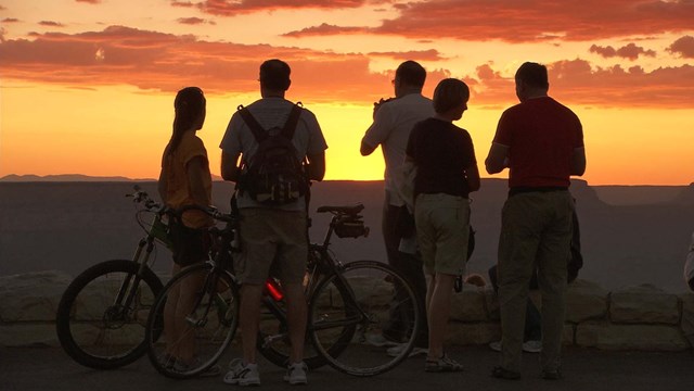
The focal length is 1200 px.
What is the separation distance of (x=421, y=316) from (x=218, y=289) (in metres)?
1.31

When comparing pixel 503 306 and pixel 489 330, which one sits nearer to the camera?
pixel 503 306

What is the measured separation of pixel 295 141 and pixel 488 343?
9.01 feet

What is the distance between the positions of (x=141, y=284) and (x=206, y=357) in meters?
1.00

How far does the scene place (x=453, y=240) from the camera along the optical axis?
7.39 m

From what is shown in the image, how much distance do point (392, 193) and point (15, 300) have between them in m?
2.97

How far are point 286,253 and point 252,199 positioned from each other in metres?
0.39

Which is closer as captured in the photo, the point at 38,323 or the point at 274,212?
the point at 274,212

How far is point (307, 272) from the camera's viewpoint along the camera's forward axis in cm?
757

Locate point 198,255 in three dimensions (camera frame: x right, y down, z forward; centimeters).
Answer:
(-91, 37, 742)

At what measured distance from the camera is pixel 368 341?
8297mm

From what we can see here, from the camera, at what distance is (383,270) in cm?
753

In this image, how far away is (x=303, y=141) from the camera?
22.9 feet

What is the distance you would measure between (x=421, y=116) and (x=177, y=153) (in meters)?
1.73

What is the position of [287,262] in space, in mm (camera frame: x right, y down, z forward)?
(-343, 387, 6984)

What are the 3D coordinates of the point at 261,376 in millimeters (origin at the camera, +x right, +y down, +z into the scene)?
(-528, 1121, 7461)

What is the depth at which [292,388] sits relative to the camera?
704 centimetres

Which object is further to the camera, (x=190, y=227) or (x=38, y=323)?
(x=38, y=323)

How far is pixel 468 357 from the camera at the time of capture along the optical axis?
329 inches

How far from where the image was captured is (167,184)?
743 cm

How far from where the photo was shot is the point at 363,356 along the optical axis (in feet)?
26.4
